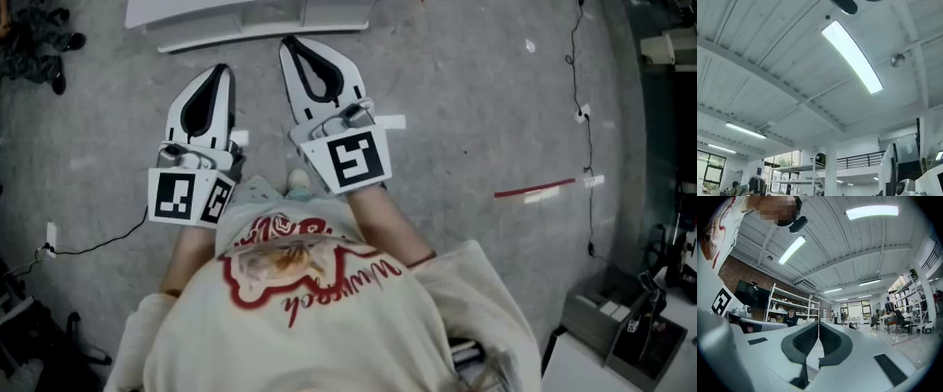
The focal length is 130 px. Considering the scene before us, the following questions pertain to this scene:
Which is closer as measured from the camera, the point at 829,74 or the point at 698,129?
the point at 829,74

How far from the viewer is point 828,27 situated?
1.441 meters

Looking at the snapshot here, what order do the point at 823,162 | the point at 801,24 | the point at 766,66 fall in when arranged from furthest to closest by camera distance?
the point at 823,162 → the point at 766,66 → the point at 801,24

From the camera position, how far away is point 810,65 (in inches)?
90.49

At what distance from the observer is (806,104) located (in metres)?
2.740

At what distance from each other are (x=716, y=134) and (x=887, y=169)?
6.814 m

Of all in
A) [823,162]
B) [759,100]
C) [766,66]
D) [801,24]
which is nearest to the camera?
[801,24]

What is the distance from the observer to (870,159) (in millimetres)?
8274

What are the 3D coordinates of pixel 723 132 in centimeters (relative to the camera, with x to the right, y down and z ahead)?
(-340.5, 109.2, 382.4)

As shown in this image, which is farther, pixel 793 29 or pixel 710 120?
pixel 710 120

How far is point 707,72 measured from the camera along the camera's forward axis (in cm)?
197.4

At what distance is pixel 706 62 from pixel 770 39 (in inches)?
47.62

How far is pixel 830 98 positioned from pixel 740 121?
2511mm

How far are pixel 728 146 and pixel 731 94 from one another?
3094 mm

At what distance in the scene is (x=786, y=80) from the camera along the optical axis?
2.472 m

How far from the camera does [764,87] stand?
8.243 ft

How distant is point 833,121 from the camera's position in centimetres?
341.8

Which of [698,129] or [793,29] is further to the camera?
[698,129]

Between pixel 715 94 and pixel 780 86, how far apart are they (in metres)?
1.583

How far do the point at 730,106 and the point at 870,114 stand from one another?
11.256 ft

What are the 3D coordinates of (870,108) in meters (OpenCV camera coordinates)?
(1.160, 0.216, 3.299)

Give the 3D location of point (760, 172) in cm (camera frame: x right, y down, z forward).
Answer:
(-254.0, 331.5, 492.9)

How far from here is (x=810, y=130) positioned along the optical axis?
396.9 centimetres
